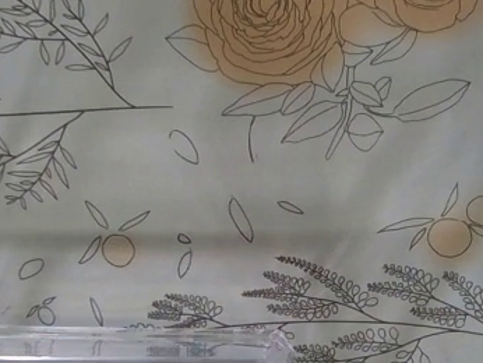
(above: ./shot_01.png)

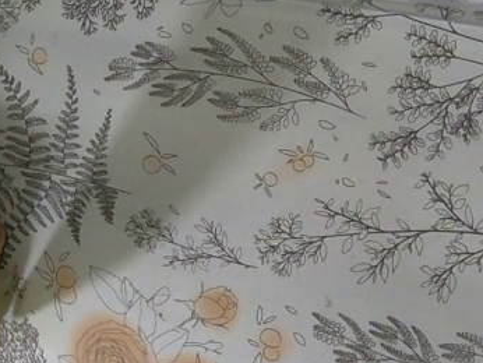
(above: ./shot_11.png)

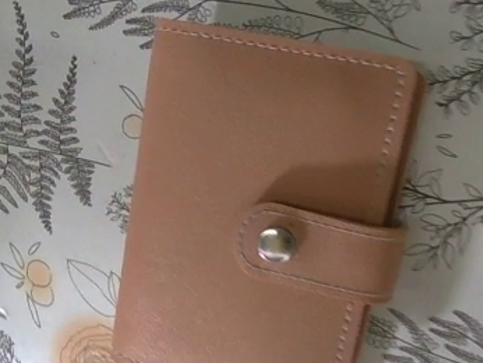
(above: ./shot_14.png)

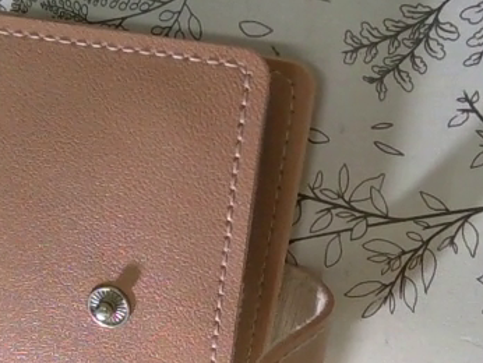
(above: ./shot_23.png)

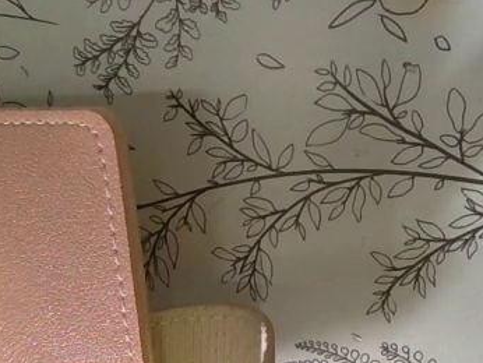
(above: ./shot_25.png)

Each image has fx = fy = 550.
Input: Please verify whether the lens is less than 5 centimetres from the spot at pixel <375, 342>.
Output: No
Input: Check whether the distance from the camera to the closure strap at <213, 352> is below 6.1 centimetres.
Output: No
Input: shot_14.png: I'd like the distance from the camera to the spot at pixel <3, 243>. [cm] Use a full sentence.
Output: Along the camera's viewing axis, the spot at pixel <3, 243> is 20.2 centimetres out.
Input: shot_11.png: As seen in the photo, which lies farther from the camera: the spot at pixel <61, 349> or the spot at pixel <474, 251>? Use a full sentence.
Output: Measured from the camera, the farther of the spot at pixel <61, 349> and the spot at pixel <474, 251> is the spot at pixel <61, 349>.
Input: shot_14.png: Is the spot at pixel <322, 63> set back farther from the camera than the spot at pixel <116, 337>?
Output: No
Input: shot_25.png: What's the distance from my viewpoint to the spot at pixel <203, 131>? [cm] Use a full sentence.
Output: Measured from the camera, the spot at pixel <203, 131> is 11.5 centimetres away.
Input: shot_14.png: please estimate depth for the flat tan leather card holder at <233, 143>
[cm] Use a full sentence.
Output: The scene depth at the flat tan leather card holder at <233, 143> is 14.6 centimetres.
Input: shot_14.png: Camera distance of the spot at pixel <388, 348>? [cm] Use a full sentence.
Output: The camera is separated from the spot at pixel <388, 348> by 16.3 centimetres.
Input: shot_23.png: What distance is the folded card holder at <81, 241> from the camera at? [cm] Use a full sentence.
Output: Looking through the camera, the folded card holder at <81, 241> is about 10.7 centimetres away.
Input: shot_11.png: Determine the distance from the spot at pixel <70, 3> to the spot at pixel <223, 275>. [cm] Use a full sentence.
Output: A straight line from the spot at pixel <70, 3> to the spot at pixel <223, 275> would be 13.6 centimetres long.
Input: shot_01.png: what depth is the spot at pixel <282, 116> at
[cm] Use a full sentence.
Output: The range from the camera to the spot at pixel <282, 116> is 14.5 centimetres.
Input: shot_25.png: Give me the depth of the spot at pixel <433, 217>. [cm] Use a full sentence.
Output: Looking through the camera, the spot at pixel <433, 217> is about 10.4 centimetres away.
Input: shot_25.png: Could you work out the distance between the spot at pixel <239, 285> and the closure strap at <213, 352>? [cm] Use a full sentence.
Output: The spot at pixel <239, 285> and the closure strap at <213, 352> are 1.7 centimetres apart.
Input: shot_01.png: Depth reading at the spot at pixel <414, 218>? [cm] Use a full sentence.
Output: The spot at pixel <414, 218> is at a depth of 14.3 centimetres.
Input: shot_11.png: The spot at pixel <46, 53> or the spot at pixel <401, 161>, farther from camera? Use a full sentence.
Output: As for the spot at pixel <46, 53> and the spot at pixel <401, 161>, the farther away is the spot at pixel <46, 53>.
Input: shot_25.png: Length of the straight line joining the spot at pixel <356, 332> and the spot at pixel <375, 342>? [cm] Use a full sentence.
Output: As the crow flies, the spot at pixel <356, 332> to the spot at pixel <375, 342> is 0.4 centimetres.
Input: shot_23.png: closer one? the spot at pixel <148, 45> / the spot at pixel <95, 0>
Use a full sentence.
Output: Between the spot at pixel <148, 45> and the spot at pixel <95, 0>, the one that comes first in depth is the spot at pixel <148, 45>.
